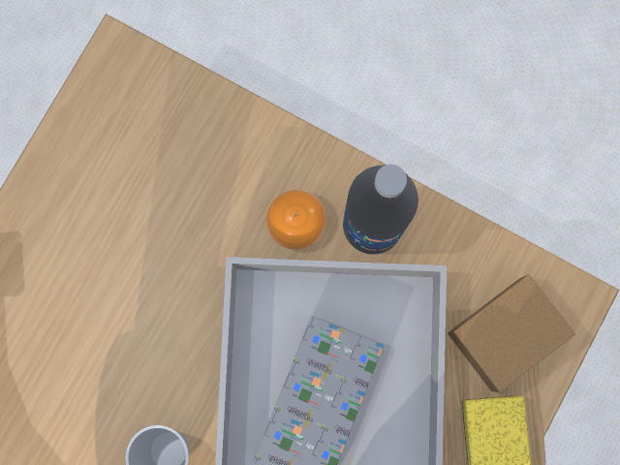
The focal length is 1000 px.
Question: Estimate how far from the lens the bottle at column 379, row 208 is. [cm]
Answer: 102

Question: What's the straight distance from the box at column 319, row 397 over to the spot at pixel column 547, row 350? [cm]
Answer: 28

Question: Where along the depth axis is the box at column 319, row 397, counting from the camera? [cm]
Answer: 119

Question: how about the spot at pixel column 212, row 393, is it farther than 270 centimetres from the camera
Return a boolean.
Answer: False

